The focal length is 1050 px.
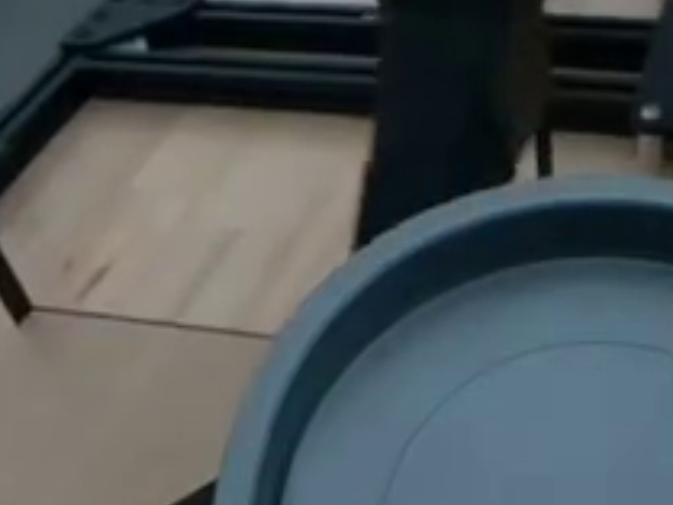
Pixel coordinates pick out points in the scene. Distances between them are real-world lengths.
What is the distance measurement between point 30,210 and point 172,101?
102 millimetres

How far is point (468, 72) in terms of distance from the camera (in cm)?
14.4

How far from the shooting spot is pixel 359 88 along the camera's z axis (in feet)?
1.794

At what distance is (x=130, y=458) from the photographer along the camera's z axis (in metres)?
0.399

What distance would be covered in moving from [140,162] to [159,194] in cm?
3.3

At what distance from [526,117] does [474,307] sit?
6.4 cm

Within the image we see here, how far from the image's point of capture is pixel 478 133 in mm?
145

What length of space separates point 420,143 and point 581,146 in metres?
0.367

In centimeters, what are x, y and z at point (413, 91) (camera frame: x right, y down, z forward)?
(1.1, -2.2, 14.8)

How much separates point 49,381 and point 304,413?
362 millimetres

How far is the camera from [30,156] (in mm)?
571

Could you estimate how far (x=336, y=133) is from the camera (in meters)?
0.540

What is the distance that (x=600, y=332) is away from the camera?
9.6 centimetres

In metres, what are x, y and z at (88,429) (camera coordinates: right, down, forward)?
(-0.093, 0.068, 0.414)

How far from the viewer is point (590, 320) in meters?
0.097

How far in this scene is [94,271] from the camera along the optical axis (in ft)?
1.603

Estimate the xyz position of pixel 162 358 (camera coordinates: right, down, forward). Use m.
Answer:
(-0.068, 0.044, 0.436)
